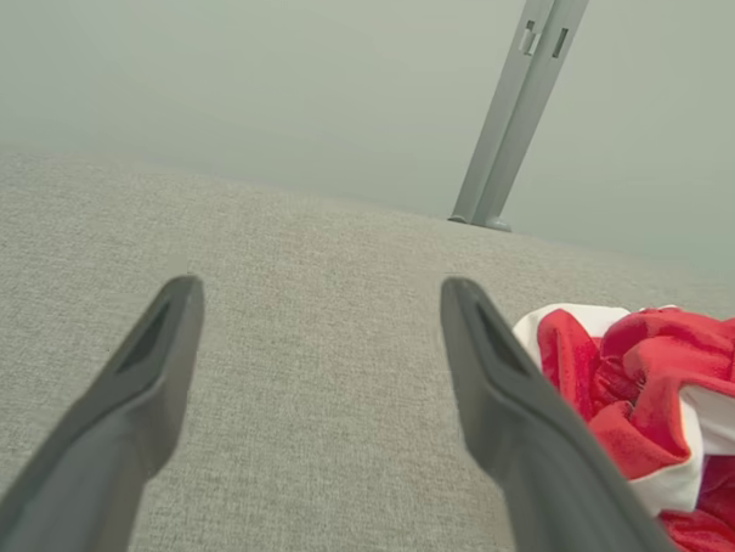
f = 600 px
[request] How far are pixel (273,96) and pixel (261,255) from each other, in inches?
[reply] about 14.8 inches
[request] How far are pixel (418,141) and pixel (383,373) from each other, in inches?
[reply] about 18.9 inches
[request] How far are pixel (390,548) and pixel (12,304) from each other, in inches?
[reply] about 7.8 inches
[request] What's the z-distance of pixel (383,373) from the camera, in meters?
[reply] about 0.287 meters
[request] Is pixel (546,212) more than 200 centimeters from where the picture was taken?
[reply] no
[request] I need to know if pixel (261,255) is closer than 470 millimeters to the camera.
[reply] yes
